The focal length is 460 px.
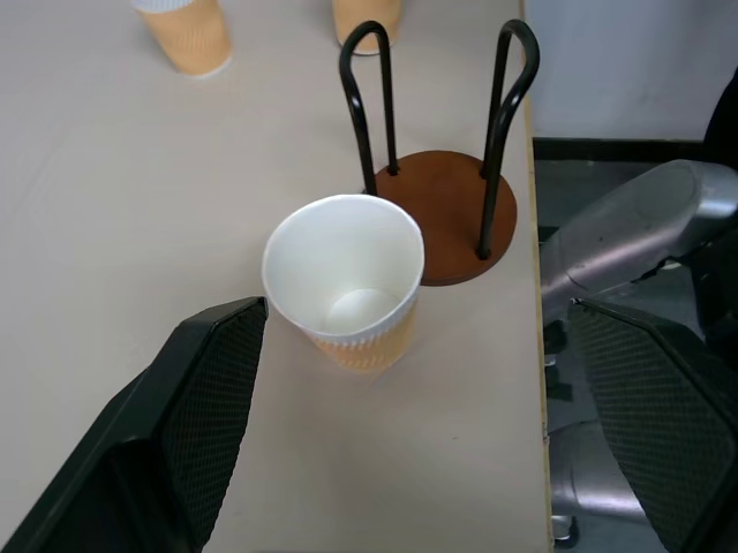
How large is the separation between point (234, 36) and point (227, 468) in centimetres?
45.4

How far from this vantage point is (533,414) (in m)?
0.244

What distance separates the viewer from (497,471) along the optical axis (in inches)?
9.19

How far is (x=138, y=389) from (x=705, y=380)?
8.2 cm

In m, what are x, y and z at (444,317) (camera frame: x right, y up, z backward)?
(0.046, -0.024, -0.275)

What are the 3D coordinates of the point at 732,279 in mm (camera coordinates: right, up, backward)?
(282, -1, -347)

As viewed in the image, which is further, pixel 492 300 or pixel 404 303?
pixel 492 300

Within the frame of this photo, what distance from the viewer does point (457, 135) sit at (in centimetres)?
33.9

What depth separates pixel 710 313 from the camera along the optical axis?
359mm

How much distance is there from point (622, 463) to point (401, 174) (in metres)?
0.260

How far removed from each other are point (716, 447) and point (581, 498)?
1.384ft

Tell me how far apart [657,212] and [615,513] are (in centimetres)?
27.4

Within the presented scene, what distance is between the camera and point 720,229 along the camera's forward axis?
14.88 inches

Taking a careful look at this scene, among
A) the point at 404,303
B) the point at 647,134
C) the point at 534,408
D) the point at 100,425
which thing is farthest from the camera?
the point at 647,134

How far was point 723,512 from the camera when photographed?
0.201ft

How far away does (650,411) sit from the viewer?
0.075 m

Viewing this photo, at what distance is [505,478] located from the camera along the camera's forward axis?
0.759 ft

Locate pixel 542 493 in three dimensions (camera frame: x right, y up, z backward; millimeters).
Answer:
(88, -109, -227)

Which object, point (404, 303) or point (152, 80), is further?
point (152, 80)

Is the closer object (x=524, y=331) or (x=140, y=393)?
(x=140, y=393)

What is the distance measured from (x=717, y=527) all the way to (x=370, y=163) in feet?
0.666

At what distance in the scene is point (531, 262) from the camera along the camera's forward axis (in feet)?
0.936

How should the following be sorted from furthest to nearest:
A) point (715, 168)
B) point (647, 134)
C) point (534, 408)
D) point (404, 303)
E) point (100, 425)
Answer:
1. point (647, 134)
2. point (715, 168)
3. point (534, 408)
4. point (404, 303)
5. point (100, 425)
